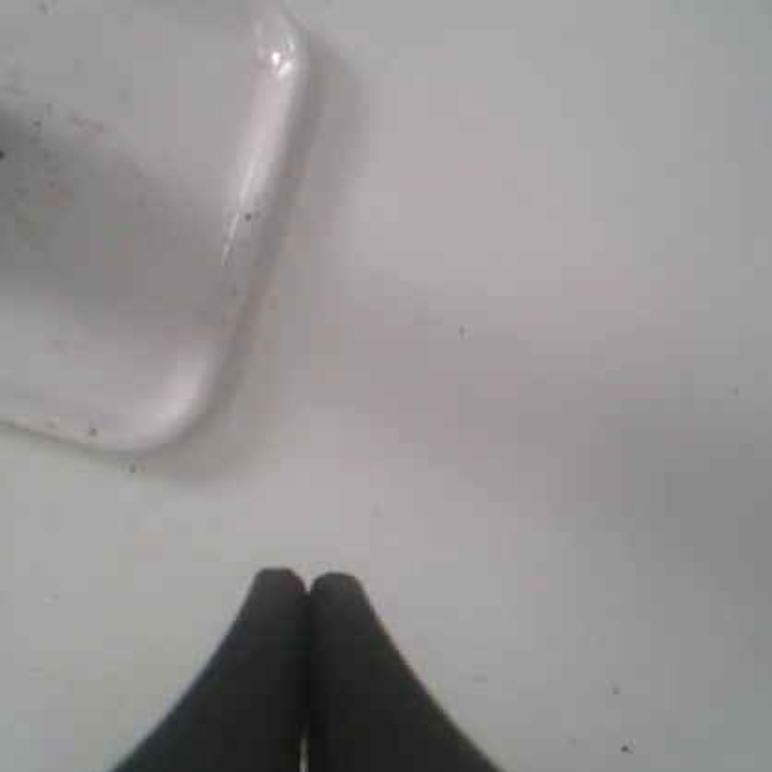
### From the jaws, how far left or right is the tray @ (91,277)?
left by 7.5 cm

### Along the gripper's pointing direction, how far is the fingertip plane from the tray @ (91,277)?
22.5 cm

